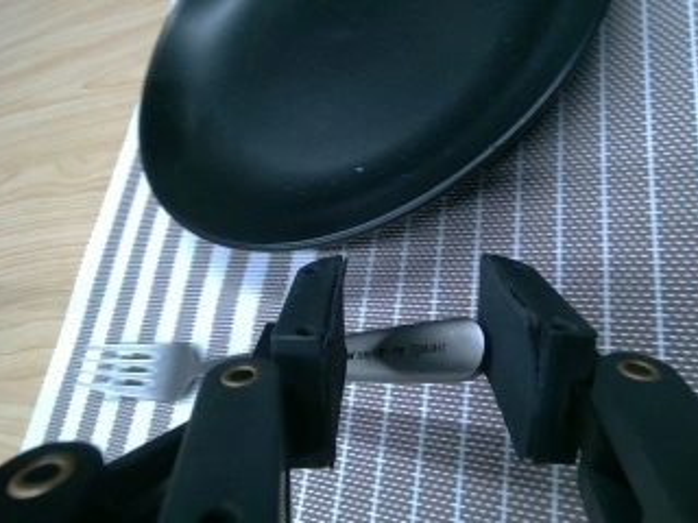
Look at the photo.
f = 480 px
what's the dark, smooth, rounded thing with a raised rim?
it's a black plate.
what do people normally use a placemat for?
protecting the table during meals
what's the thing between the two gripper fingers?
a fork's handle
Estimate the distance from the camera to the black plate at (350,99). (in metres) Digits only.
0.192
